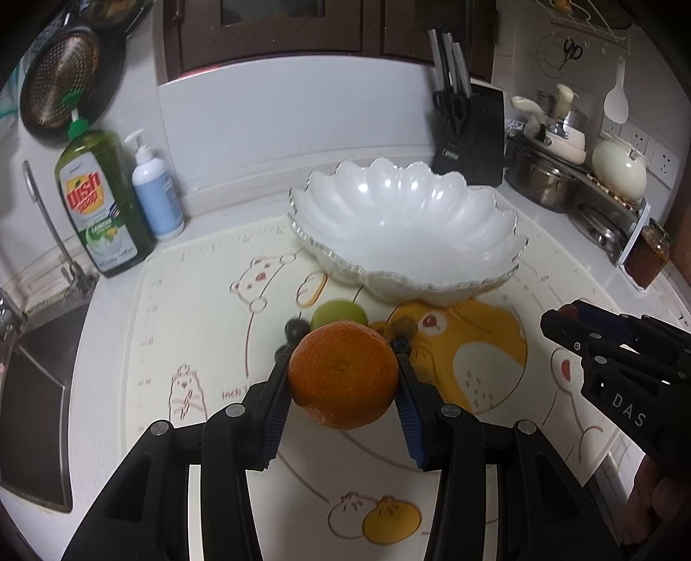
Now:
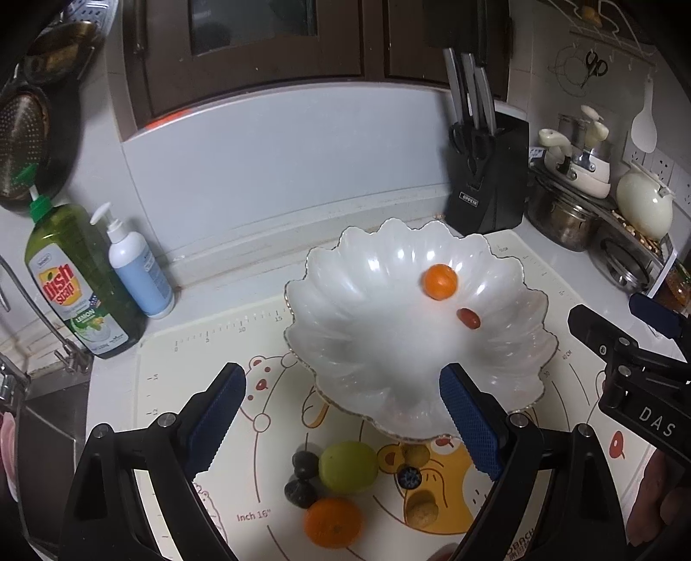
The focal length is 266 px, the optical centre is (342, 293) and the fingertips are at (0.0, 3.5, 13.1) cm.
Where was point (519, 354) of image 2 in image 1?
[494, 257]
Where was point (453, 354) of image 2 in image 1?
[435, 257]
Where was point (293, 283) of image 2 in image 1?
[296, 189]
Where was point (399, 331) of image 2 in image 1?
[386, 241]
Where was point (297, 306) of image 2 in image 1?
[299, 207]
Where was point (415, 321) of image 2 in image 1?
[400, 235]
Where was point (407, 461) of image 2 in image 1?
[397, 334]
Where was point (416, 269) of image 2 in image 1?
[402, 196]
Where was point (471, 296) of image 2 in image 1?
[451, 219]
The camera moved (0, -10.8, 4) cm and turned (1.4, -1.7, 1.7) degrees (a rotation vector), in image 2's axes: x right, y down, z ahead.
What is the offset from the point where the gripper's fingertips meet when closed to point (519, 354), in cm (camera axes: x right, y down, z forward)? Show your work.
Match in image 1: (494, 257)
Lens distortion: too large to triangulate
Depth by eye: about 23.6 cm
Right of the camera: about 19.1 cm
Down from the camera: about 6.7 cm
From the fingertips = (right, down, depth) - fingertips = (19.1, 6.7, 23.6) - (0.0, 3.5, 13.1) = (19.1, 3.2, 10.5) cm
Between the fingers? no
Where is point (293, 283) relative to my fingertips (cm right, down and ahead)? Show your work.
Match in image 1: (296, 189)
Lens distortion: too large to triangulate
Depth by eye: about 27.0 cm
Right of the camera = (x - centre x) * depth / focal length = (293 - 342) * 27.0 / 266 = -5.0 cm
Down from the camera = (y - centre y) * depth / focal length = (283 - 293) * 27.0 / 266 = -1.0 cm
From the fingertips = (right, down, depth) - fingertips = (-5.0, -1.0, 27.0) - (0.0, 3.5, 13.1) = (-5.0, -4.5, 13.9) cm
Between the fingers? no
